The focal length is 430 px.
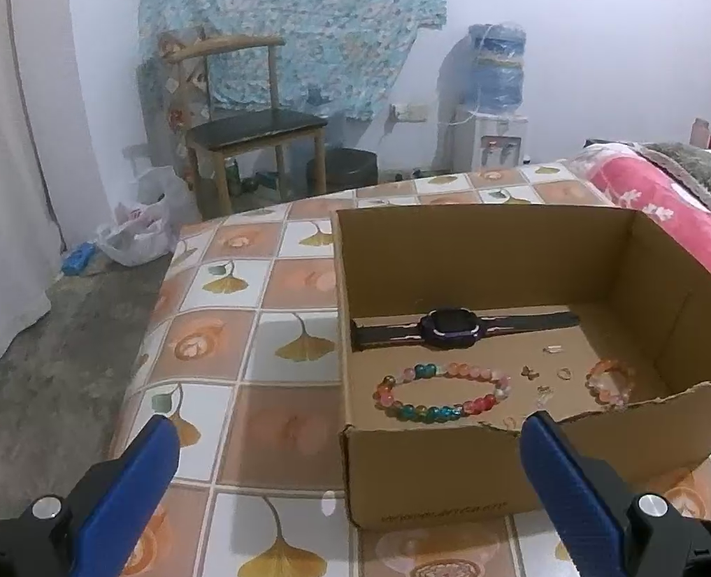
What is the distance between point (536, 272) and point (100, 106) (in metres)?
1.554

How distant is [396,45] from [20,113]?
1.522 m

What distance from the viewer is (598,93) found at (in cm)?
170.4

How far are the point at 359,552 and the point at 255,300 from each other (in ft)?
0.907

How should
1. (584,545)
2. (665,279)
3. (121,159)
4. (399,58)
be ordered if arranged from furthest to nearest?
(399,58), (121,159), (665,279), (584,545)

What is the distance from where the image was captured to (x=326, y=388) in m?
0.336

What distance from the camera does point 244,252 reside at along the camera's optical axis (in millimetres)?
509

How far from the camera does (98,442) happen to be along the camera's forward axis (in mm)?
795

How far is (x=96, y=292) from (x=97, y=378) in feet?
1.436

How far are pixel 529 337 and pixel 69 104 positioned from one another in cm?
154.6

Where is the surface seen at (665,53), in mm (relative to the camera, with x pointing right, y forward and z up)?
(1606, 1545, 1237)

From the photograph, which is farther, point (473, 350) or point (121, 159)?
point (121, 159)

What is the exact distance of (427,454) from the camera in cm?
17.9

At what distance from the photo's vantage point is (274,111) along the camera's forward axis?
4.812 ft

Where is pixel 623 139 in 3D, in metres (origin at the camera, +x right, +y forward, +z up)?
(1.391, 1.826, 0.787)

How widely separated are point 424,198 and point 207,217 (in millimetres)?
1053

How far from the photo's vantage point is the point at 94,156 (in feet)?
4.174

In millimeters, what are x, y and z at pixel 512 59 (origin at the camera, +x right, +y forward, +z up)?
(636, 1480, 933)

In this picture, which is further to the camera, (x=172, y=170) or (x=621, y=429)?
(x=172, y=170)

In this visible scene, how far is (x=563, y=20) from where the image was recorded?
152.3 cm

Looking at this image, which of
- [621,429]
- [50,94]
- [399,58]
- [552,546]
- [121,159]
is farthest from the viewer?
[399,58]

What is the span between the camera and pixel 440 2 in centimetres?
152.1
